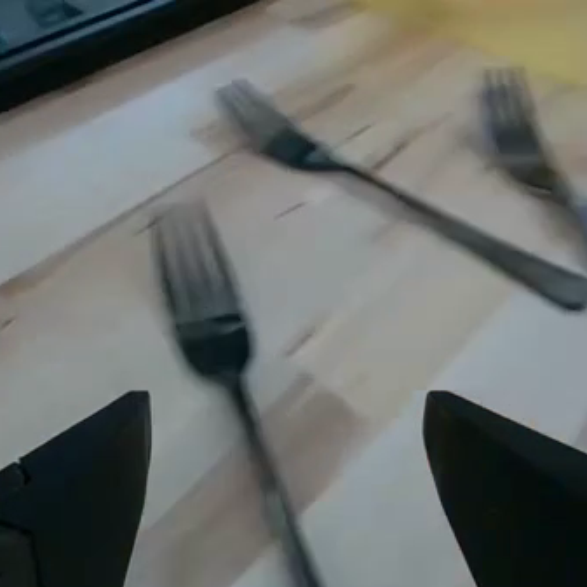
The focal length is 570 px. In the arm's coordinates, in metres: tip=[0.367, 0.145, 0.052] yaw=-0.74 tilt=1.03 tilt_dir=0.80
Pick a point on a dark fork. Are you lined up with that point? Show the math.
Dark fork: at (216, 331)
Spot straight below the gripper: (267, 520)
Offset right in the image: about -0.015 m
Offset up in the image: about 0.062 m
Image right, in the arm's axes = (cos(yaw), sin(yaw)) = (cos(-0.74), sin(-0.74)) = (0.738, -0.674)
Image up, in the arm's axes = (-sin(yaw), cos(yaw)) = (0.674, 0.738)
Move = offset right * image right + offset up * image up = -0.015 * (0.738, -0.674) + 0.062 * (0.674, 0.738) = (0.031, 0.056) m
Goal = tip + move = (0.367, 0.145) + (0.031, 0.056) = (0.398, 0.201) m
Distance to move = sqrt(0.031^2 + 0.056^2) = 0.064 m
Lined up (within 0.02 m)? 0.064 >= 0.02, so no
